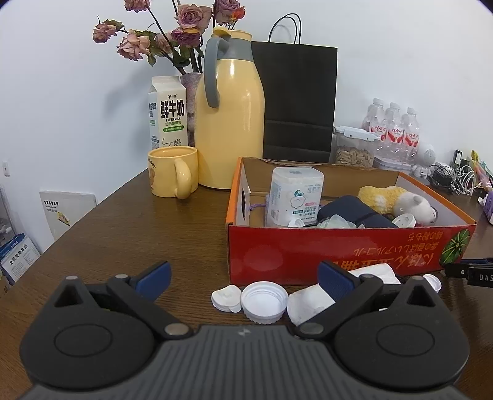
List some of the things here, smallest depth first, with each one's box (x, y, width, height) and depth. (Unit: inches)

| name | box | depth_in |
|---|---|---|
| white plastic lid | [241, 281, 47, 43] | 7.1 |
| white plastic lid | [211, 285, 31, 28] | 7.6 |
| red cardboard box | [226, 158, 250, 127] | 7.9 |
| white plastic lid | [392, 213, 24, 15] | 9.7 |
| white plastic lid | [273, 166, 51, 14] | 10.9 |
| yellow white plush toy | [357, 186, 80, 39] | 11.6 |
| yellow thermos jug | [195, 27, 70, 162] | 14.7 |
| yellow mug | [148, 146, 50, 53] | 14.9 |
| milk carton | [148, 76, 40, 73] | 18.1 |
| black paper bag | [252, 20, 85, 142] | 18.6 |
| flower vase | [180, 72, 22, 74] | 18.6 |
| white plastic lid | [344, 127, 33, 15] | 19.1 |
| clear plastic container | [334, 127, 46, 41] | 19.8 |
| white plastic lid | [374, 156, 37, 16] | 20.4 |
| plastic water bottle | [402, 108, 18, 40] | 21.1 |
| plastic water bottle | [361, 98, 25, 42] | 21.8 |

